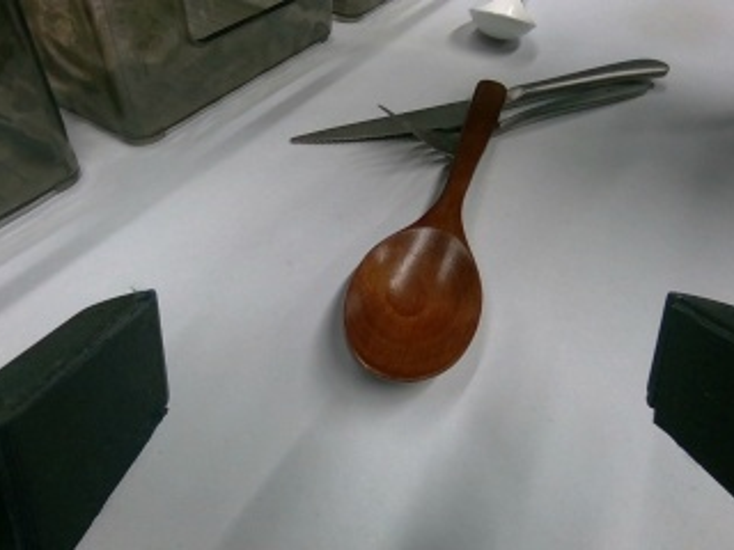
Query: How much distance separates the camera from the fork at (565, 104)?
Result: 0.264 m
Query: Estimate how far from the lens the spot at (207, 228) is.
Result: 0.184 m
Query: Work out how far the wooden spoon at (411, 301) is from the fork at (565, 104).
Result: 0.178 m
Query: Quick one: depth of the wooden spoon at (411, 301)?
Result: 0.147 m
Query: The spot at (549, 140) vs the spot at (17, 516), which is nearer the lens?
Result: the spot at (17, 516)
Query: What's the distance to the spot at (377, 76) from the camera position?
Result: 0.270 m
